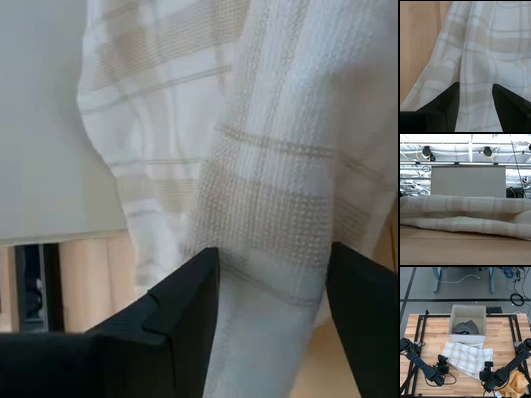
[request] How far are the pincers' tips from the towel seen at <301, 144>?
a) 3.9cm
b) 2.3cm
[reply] a
